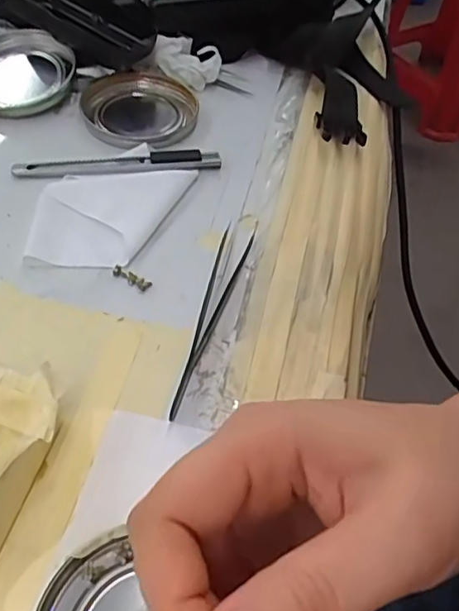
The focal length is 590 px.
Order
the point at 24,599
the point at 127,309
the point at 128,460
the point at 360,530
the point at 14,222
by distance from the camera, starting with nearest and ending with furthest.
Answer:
the point at 360,530, the point at 24,599, the point at 128,460, the point at 127,309, the point at 14,222

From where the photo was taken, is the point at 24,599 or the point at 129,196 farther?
the point at 129,196

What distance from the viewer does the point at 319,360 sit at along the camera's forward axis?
0.291 meters

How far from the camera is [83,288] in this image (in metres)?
0.309

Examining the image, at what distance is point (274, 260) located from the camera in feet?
1.078

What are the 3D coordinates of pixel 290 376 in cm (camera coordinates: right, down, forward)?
(2.9, 3.4, 28.3)

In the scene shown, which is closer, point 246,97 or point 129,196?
point 129,196

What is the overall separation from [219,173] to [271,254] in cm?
7.8

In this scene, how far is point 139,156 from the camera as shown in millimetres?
369

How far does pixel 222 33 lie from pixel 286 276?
9.74 inches

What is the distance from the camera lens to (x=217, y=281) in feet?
1.049

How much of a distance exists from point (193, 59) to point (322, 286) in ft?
0.714

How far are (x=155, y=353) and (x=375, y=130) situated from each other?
242 mm

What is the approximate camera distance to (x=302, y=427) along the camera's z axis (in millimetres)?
168

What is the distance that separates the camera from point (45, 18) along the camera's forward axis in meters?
0.401

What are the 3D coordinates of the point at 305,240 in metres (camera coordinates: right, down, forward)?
(0.043, -0.037, 0.336)

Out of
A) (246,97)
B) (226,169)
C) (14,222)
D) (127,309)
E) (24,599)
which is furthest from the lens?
(246,97)

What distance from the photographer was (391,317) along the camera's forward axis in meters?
0.542

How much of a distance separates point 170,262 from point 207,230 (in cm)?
3.3

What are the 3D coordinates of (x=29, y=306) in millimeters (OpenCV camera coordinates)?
(-101, 0, 299)

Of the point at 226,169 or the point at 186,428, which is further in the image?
the point at 226,169

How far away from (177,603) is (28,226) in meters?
0.241

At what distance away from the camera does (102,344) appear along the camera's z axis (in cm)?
28.8
